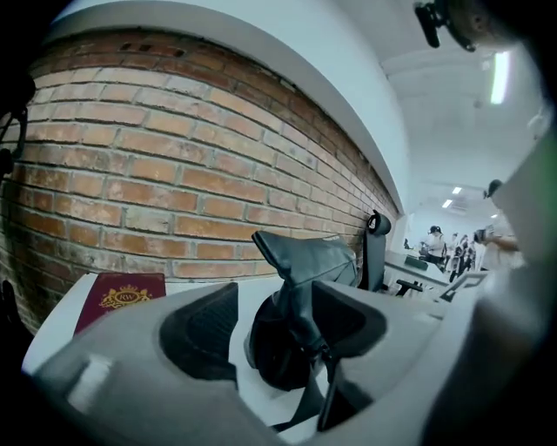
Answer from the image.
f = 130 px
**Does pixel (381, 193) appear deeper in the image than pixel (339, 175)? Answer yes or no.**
yes

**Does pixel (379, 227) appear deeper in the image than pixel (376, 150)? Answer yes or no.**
yes

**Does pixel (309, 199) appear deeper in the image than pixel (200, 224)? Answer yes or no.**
yes

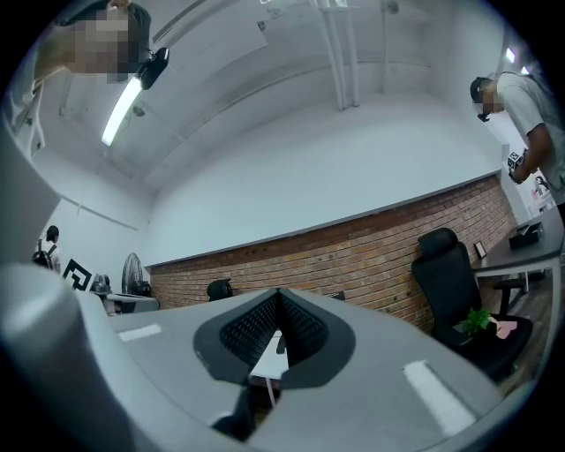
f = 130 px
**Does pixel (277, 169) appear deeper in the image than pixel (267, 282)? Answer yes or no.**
yes

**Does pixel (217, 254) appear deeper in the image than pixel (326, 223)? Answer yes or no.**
yes

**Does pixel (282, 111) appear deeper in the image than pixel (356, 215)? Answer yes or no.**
yes

